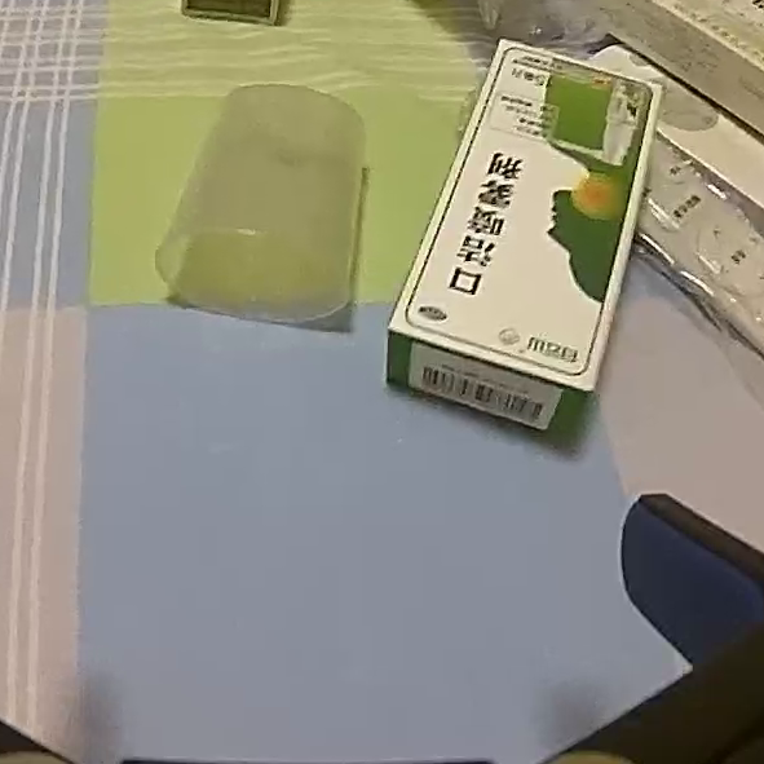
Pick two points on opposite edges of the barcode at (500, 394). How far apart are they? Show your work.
Physical size ≈ 3.8 cm
Endpoints: (411, 368), (551, 410)
Apparent size = sqrt((551 - 411)^2 + (410 - 368)^2) = 146 px
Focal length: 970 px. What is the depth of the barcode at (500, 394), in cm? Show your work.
Distance = focal length * physical size / apparent size = 970 * 3.8 / 146 = 25.2 cm
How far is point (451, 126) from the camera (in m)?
0.331
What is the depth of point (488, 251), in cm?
24.7
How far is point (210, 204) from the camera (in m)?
0.271
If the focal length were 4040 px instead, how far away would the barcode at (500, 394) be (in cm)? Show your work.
Distance = focal length * physical size / apparent size = 4040 * 3.8 / 146 = 105.2 cm
